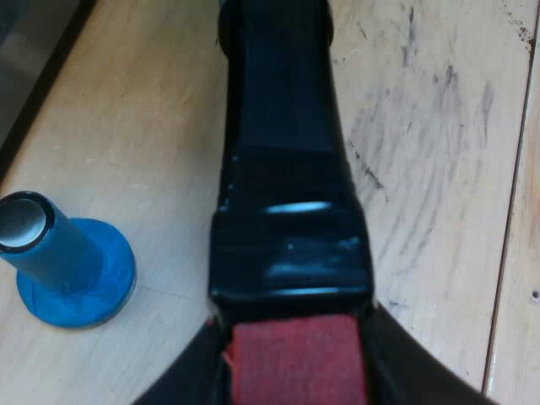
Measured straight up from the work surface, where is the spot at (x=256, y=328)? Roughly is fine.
158 millimetres

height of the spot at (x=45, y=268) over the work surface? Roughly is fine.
51 millimetres

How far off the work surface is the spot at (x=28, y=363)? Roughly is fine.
0 millimetres

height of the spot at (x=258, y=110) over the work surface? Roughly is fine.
153 millimetres

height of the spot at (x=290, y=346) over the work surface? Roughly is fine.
158 millimetres

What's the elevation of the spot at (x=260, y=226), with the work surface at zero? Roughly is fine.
159 millimetres

